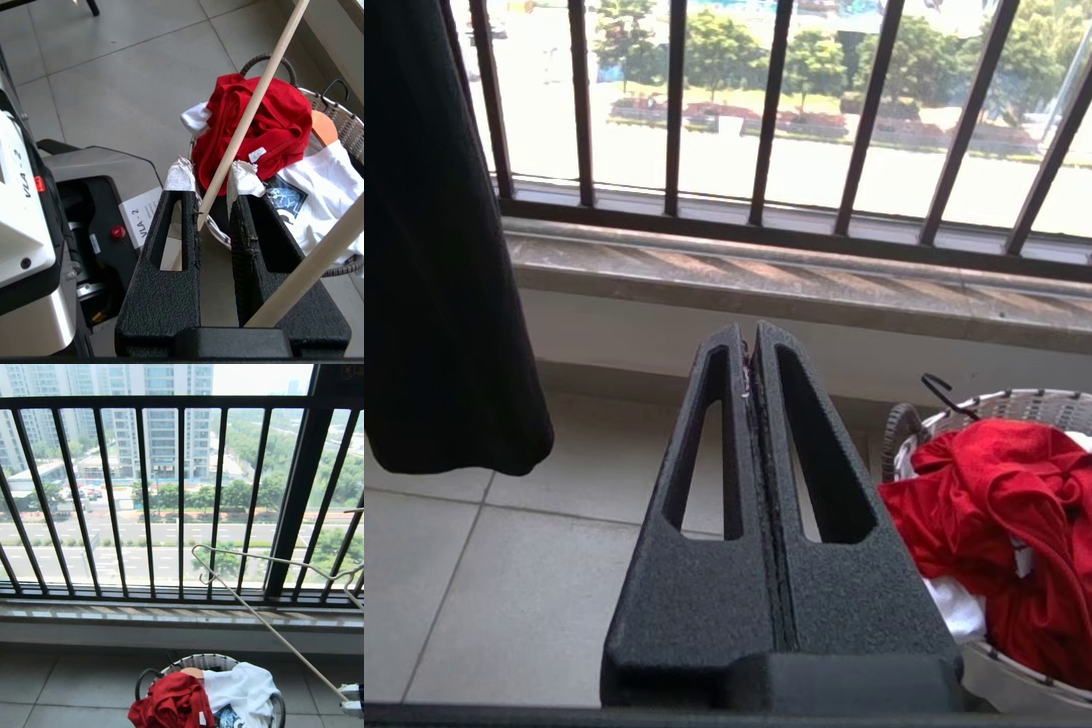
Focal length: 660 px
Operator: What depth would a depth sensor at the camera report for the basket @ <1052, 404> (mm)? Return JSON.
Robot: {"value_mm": 776}
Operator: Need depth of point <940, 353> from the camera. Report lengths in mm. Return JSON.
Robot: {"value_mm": 1005}
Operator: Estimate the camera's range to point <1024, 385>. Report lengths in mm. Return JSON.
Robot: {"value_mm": 1039}
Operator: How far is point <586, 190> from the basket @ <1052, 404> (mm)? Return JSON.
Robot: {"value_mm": 677}
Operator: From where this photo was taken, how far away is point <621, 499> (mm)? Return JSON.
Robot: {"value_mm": 995}
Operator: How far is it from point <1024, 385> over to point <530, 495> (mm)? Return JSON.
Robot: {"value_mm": 775}
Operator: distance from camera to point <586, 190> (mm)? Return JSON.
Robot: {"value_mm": 956}
